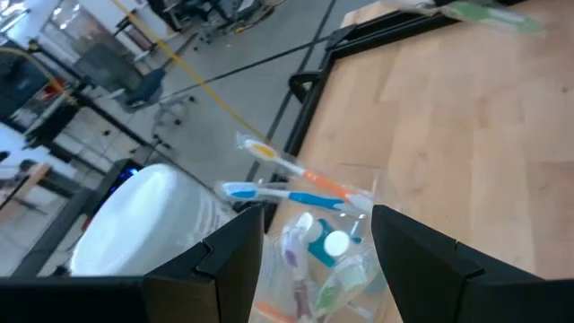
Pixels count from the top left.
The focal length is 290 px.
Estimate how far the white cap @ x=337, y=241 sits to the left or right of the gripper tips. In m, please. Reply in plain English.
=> For the fingers to line up with the white cap @ x=337, y=241, the hand should shift 0.030 m to the right.
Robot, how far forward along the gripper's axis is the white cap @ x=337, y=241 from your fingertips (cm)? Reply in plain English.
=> Projected onto the approach axis, the distance from the fingertips to the white cap @ x=337, y=241 comes to 10.8 cm.
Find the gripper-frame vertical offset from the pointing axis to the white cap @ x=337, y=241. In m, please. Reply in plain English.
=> The gripper's vertical error to the white cap @ x=337, y=241, expressed in its own frame, is 0.087 m down.
